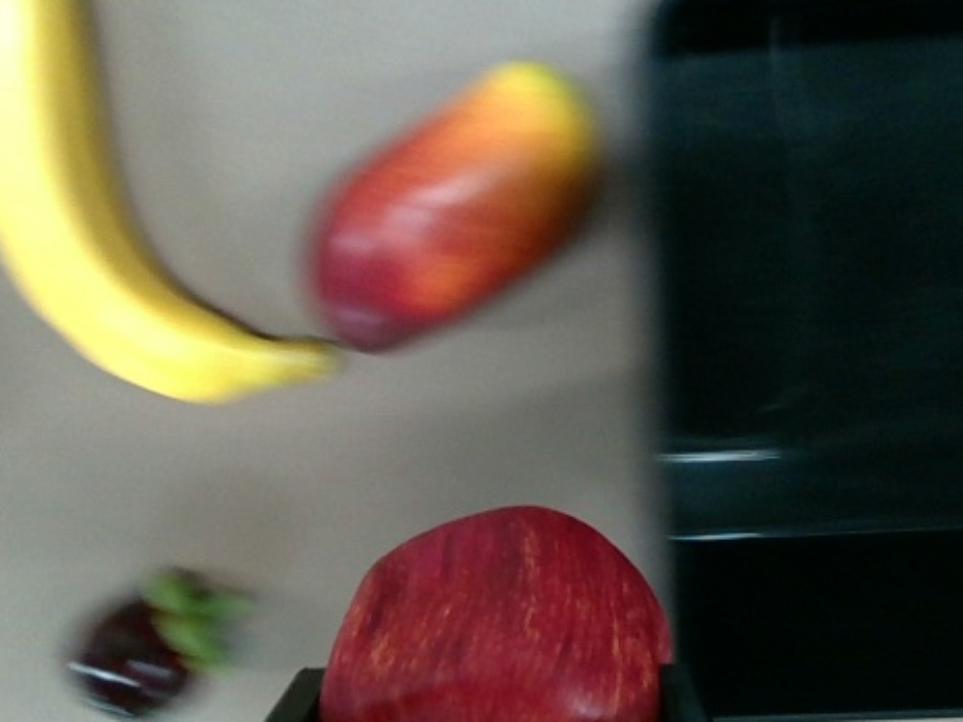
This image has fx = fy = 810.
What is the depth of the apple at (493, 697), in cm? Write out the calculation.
True size ≈ 5.8 cm
Edges: (320, 697), (658, 697)
Size in pixels = 658 - 320 = 338 px
Depth = focal length · true size / size in pixels = 810 · 5.8 / 338 = 13.9 cm
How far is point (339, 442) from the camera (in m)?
0.359
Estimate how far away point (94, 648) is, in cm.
35.6
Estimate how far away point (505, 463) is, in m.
0.359
